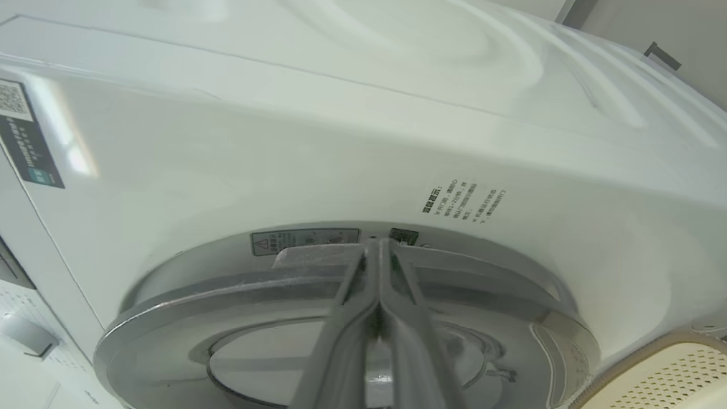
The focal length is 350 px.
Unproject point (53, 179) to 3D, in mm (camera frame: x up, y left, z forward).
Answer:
(13, 155, 173)

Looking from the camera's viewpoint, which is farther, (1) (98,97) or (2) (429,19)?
(2) (429,19)

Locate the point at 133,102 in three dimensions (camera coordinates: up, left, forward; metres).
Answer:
(0.043, 0.097, 0.148)

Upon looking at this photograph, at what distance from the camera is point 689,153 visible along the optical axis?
26.2 centimetres

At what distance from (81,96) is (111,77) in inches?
0.62

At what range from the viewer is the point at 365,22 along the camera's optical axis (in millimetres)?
246

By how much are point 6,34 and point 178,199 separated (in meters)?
0.10

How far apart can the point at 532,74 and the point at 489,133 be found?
11.7 centimetres

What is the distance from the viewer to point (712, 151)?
28.3 cm

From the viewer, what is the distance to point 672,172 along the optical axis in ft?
0.75

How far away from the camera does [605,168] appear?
0.20 metres

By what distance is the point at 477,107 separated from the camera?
20.7 cm

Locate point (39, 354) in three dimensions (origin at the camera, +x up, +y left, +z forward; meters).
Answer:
(-0.130, 0.280, 0.291)

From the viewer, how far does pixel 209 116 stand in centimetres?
15.5

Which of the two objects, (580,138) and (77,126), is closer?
(77,126)

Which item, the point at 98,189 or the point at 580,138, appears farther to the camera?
the point at 580,138

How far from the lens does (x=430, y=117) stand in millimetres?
185

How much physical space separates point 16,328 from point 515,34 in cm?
50.1

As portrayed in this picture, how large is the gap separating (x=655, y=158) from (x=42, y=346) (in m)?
0.50

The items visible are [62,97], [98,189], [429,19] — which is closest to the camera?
[62,97]

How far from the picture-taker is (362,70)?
0.20 m

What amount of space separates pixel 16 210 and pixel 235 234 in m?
0.12

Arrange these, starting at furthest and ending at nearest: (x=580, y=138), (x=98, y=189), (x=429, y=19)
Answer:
(x=429, y=19), (x=580, y=138), (x=98, y=189)
